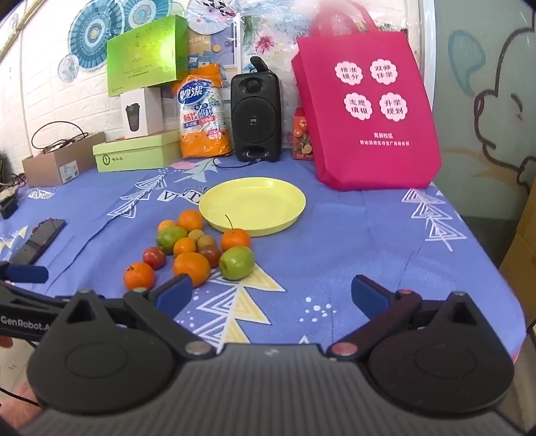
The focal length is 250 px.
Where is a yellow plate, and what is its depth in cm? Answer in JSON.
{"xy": [263, 206], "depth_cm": 45.8}
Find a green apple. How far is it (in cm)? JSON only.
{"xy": [237, 262], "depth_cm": 28.6}
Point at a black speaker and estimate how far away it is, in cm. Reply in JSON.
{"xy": [255, 93], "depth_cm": 57.9}
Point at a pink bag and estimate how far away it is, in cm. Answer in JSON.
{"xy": [360, 84], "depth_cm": 51.8}
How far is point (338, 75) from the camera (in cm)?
52.3
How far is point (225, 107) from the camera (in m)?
0.719
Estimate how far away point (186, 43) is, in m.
0.606
